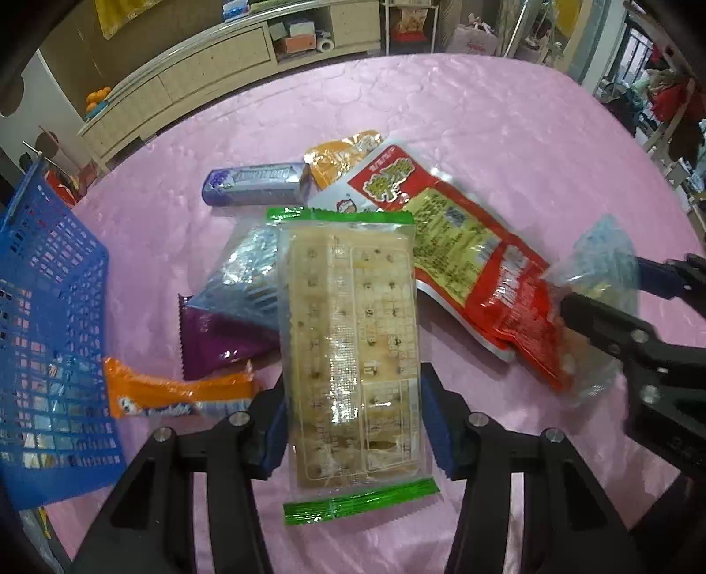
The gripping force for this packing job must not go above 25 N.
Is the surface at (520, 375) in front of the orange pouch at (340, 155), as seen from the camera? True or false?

true

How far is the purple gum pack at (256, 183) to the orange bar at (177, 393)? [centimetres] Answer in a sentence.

The distance of the purple gum pack at (256, 183) from the orange bar at (177, 393) is about 12.3 cm.

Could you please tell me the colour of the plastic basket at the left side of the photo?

The plastic basket is blue.

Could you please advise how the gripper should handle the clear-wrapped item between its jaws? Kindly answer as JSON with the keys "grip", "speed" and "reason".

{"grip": "gentle, on both long sides", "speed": "slow", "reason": "the contents look like they could break if squeezed"}

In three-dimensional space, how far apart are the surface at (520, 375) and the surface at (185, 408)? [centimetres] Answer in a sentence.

Going straight from the surface at (520, 375) to the surface at (185, 408) covers 17.0 cm.

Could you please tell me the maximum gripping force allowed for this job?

25 N

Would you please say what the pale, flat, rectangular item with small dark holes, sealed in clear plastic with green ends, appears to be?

A packet of crackers or biscuits

